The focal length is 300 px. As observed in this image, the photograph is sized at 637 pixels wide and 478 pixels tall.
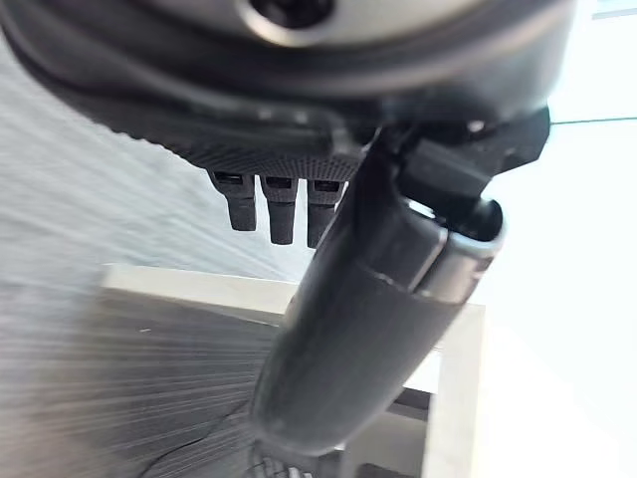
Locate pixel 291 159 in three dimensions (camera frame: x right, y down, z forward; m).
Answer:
(-0.010, -0.022, 0.072)

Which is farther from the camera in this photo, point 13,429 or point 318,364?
point 13,429

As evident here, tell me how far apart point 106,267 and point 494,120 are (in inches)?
30.32

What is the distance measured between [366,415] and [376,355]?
0.068ft

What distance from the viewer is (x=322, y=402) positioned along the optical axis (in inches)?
2.82

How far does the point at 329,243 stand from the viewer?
0.062 m

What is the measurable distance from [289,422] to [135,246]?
0.747 m

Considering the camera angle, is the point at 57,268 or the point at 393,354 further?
the point at 57,268

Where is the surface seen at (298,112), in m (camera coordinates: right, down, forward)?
(-0.006, -0.023, 0.050)

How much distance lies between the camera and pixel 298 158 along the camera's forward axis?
70 millimetres

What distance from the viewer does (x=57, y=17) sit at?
0.129ft

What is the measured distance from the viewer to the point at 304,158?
2.75 inches

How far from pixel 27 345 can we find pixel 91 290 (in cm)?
13.2

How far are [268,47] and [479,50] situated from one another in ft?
0.097

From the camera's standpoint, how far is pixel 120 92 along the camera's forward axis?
48 mm

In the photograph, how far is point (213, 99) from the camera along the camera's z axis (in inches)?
1.90

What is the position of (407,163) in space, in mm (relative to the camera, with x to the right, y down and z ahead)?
(14, -16, 54)

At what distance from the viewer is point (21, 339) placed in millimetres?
522

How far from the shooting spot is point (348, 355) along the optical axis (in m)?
0.064

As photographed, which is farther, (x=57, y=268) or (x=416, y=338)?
(x=57, y=268)

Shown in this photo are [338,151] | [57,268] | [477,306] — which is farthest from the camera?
[57,268]

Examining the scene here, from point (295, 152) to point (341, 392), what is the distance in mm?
55

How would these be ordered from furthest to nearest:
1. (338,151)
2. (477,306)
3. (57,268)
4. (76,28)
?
(57,268)
(477,306)
(338,151)
(76,28)
